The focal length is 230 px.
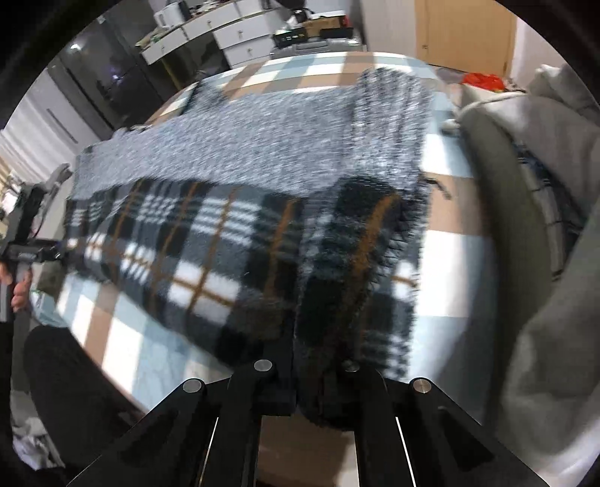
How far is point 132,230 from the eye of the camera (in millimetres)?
166

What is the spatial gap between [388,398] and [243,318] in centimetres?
8.4

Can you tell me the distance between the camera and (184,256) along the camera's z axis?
14.3cm

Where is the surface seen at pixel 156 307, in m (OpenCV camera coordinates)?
(-0.109, 0.034, 0.138)

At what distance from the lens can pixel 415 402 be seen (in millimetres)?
58

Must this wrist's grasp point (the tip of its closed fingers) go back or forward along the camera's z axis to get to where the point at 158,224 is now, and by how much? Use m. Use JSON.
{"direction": "forward", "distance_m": 0.034}

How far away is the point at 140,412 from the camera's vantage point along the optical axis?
12.7 cm

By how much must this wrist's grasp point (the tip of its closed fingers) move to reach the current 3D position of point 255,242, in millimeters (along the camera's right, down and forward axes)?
(-32, -46, 5)

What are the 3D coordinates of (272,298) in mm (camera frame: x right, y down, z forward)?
(-19, 20, 121)

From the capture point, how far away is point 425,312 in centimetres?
13.4

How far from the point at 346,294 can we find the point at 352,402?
47mm

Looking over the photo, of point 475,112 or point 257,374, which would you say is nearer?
point 257,374

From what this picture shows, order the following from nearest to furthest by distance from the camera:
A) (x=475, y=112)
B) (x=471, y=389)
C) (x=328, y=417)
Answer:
(x=328, y=417) < (x=471, y=389) < (x=475, y=112)

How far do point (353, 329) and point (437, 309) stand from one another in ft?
0.23

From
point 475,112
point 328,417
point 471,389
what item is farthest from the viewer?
point 475,112

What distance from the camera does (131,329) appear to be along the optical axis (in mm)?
163

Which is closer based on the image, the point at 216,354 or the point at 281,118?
the point at 216,354

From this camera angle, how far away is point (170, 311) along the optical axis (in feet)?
0.43

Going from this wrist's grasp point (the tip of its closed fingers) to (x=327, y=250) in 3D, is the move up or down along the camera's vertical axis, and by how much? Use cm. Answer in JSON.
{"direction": "up", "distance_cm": 4.1}

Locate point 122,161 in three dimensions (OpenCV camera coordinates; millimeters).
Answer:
(-279, -148, 242)

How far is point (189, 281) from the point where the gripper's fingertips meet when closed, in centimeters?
8.0

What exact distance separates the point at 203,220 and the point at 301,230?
7.4 cm

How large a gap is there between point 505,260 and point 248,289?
17.7 centimetres

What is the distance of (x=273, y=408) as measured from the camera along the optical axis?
6.6 centimetres

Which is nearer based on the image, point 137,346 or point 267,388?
point 267,388

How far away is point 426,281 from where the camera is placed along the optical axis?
14.2 cm

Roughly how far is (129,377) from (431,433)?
22.8 centimetres
